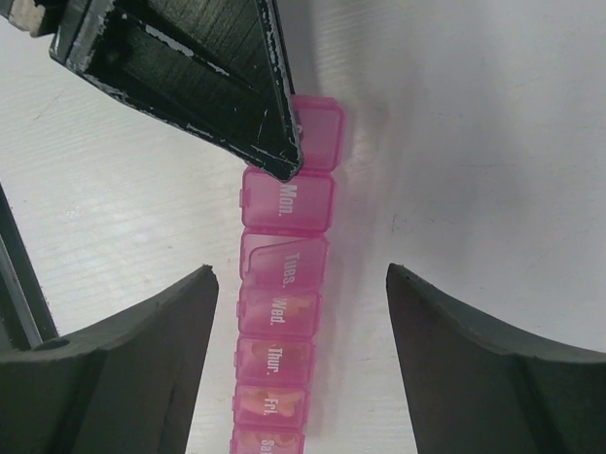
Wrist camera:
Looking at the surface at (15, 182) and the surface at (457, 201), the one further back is the surface at (15, 182).
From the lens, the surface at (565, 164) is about 16.6 centimetres away.
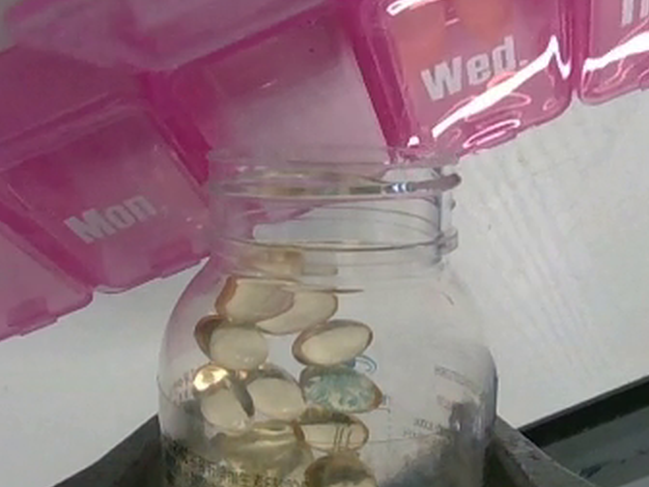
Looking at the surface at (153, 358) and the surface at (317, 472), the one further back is the surface at (153, 358).
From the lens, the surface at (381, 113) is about 11.5 centimetres away.
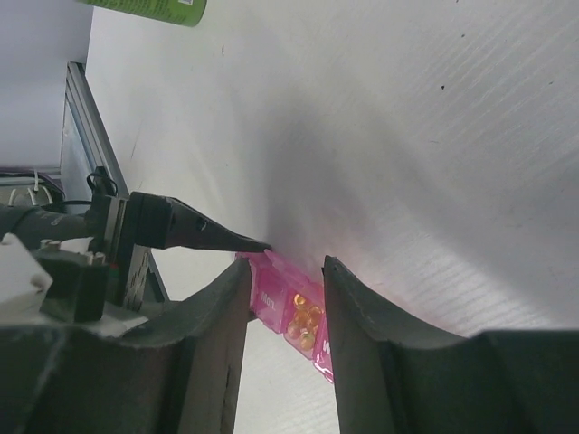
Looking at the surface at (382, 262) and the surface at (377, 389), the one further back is the surface at (382, 262).
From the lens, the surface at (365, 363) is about 7.0 centimetres away.
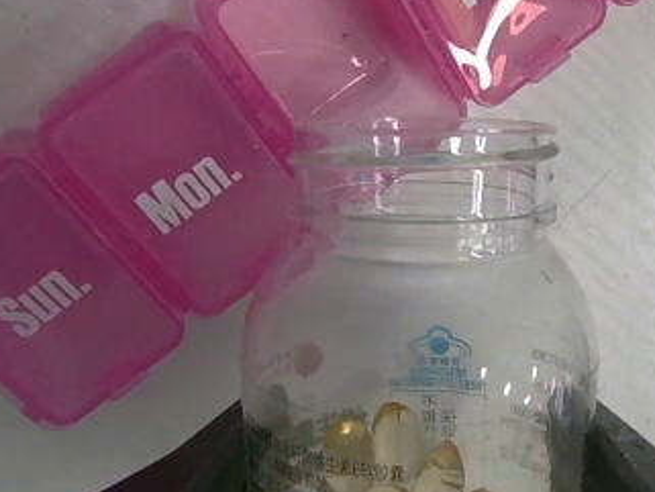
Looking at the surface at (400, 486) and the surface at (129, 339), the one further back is the surface at (129, 339).
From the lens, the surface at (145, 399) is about 15.6 centimetres away.
